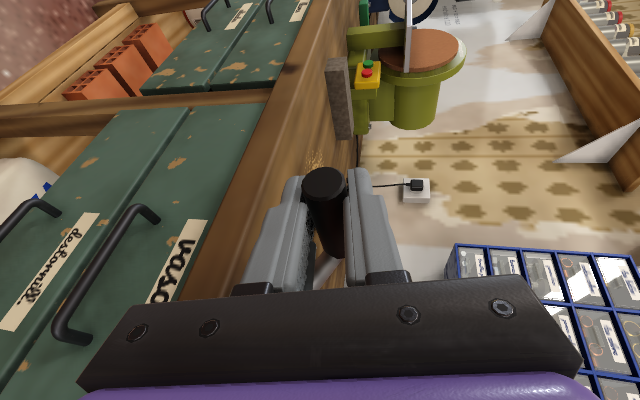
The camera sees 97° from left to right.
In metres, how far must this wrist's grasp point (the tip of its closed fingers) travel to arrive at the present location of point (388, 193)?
0.859

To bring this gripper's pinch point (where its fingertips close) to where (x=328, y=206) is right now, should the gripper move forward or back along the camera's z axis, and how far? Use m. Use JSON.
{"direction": "back", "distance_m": 0.030}

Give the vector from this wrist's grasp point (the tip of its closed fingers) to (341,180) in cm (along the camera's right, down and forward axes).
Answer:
(0.4, -0.6, -2.9)

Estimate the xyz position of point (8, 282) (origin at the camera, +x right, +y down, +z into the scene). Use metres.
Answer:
(-0.325, 0.086, 0.298)

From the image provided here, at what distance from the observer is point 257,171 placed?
0.294m

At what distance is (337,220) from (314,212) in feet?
0.039

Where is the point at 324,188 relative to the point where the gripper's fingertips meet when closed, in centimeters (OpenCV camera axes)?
(-0.4, -0.2, -3.0)

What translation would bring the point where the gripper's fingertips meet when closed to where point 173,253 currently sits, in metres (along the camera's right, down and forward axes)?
(-0.150, 0.056, 0.128)

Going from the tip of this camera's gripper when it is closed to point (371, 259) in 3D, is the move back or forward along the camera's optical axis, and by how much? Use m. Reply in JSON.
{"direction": "back", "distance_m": 0.068}

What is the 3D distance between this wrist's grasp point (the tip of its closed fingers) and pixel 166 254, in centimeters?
21.2

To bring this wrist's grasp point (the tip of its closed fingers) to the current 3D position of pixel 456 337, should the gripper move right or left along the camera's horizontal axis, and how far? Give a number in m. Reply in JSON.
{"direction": "right", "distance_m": 0.020}

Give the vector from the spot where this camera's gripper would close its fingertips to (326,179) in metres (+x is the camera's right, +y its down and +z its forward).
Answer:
(-0.003, -0.006, -0.028)

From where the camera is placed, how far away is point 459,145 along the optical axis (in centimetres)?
105.1

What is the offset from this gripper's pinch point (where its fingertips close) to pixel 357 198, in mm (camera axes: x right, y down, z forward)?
(10, 2, -36)

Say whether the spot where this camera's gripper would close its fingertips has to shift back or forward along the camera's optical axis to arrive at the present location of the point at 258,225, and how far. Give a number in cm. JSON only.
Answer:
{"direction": "forward", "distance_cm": 12.0}

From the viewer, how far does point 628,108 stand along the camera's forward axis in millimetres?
826

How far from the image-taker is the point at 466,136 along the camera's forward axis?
1071mm

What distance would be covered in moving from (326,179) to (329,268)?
0.061m

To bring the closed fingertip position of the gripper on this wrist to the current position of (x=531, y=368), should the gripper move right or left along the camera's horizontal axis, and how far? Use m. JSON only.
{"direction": "right", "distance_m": 0.030}
